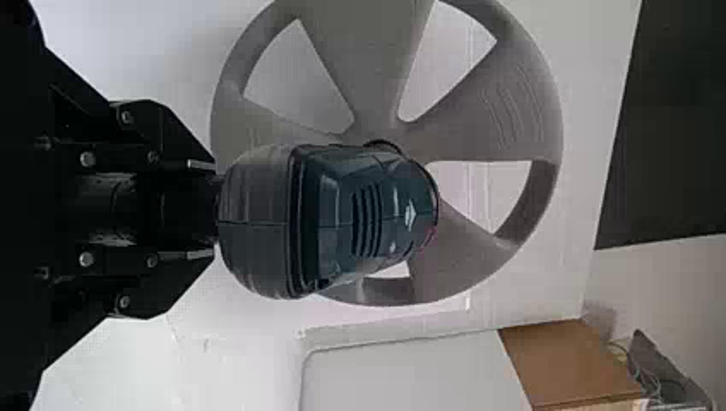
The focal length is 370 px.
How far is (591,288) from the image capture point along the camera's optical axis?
1.32m

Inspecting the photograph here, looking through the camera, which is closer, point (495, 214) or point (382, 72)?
point (382, 72)

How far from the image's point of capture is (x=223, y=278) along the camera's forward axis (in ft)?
1.48

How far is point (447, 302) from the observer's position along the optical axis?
0.48 meters

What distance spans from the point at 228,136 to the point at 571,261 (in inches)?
46.96

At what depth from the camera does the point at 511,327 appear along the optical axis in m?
1.28

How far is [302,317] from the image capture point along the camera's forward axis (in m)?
0.48

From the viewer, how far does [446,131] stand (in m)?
0.28

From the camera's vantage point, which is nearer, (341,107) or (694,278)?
(341,107)

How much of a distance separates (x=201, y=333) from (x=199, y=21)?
377 mm

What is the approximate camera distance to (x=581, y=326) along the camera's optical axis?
4.104 ft

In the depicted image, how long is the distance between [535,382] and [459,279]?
100.1 centimetres

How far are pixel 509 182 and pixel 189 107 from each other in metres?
0.89

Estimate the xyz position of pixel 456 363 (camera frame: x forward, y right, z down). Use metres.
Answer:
(1.190, 0.305, 0.504)

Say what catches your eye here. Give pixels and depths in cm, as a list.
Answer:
- wheel (360, 52): 26.2 cm

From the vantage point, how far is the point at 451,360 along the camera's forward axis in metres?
1.20

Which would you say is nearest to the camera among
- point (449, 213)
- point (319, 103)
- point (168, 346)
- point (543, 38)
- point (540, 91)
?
point (540, 91)

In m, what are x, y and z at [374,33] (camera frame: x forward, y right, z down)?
(0.255, 0.008, -0.121)
